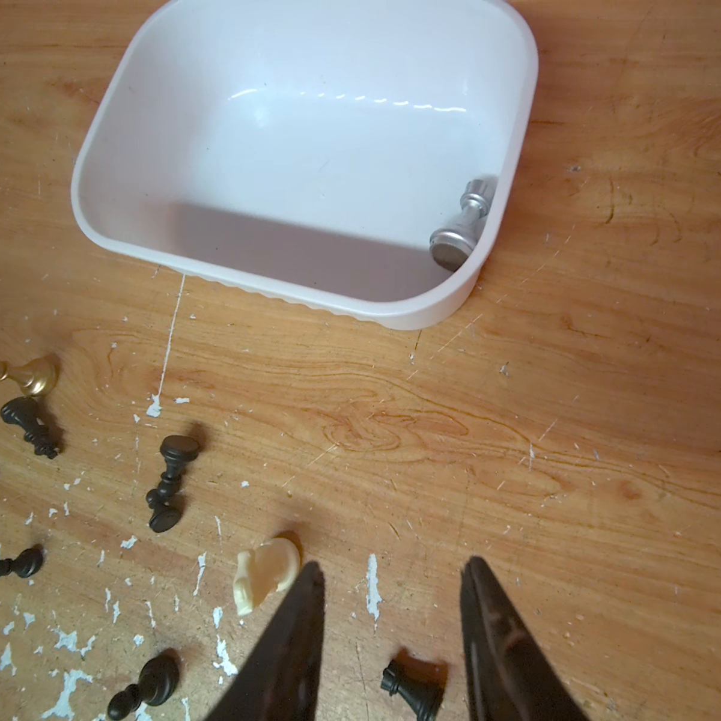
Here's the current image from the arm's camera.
1. I need to line up with the small gold pawn at [37, 374]. How far sideways, in cm?
25.1 cm left
2. Along the gripper's forward direction, how far do the fingertips have left to the small gold pawn at [37, 374], in cm?
18.1 cm
